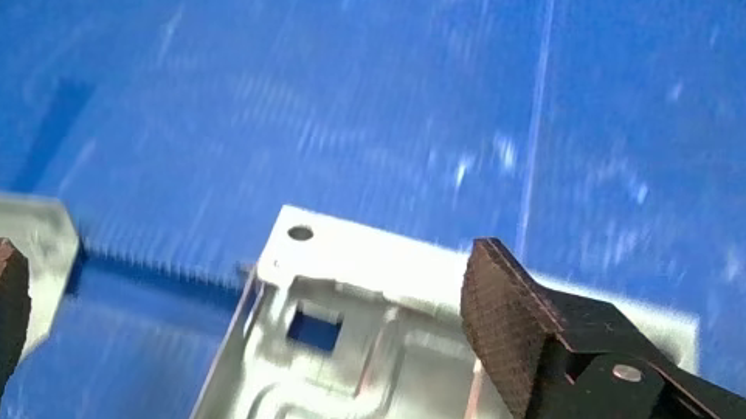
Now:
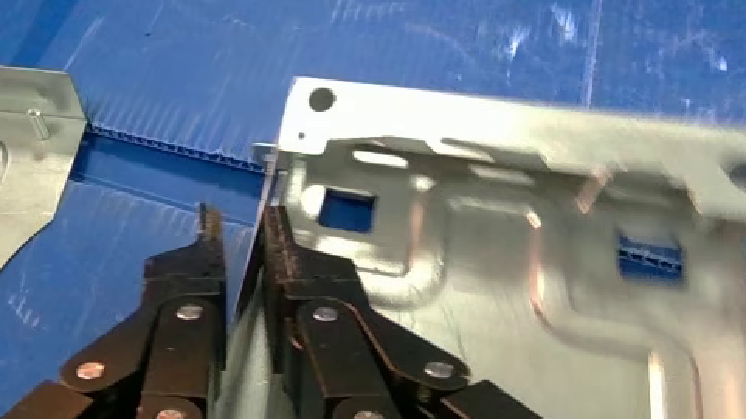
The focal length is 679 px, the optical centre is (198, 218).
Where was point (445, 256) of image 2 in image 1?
[394, 385]
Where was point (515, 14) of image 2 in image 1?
[462, 142]
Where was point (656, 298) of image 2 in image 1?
hidden
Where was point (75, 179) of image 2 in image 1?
[68, 294]
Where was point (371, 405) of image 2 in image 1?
on the gripper
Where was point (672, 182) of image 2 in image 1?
hidden
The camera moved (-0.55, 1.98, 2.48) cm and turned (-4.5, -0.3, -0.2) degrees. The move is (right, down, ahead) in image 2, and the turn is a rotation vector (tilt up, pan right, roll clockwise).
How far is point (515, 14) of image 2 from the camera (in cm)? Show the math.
Same point in image 1: (462, 142)
Lens distortion: small
With the camera's turn undone = (462, 142) rotated by (4.5, 0.3, 0.2) degrees = (470, 88)
Disparity in y = 88 − 14 = 74 px
Pixels from centre = 88 − 218 = -130 px
Depth = (focal length × move down − pixels from centre × move ahead) / disparity = (679 × 1.98 − (-130) × 2.48) / 74 = (1344.42 − (-322.4)) / 74 = 1666.82 / 74 = 22.5 cm
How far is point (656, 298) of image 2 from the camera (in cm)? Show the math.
Same point in image 1: hidden, so can't triangulate
Estimated depth ≈ 15.5 cm
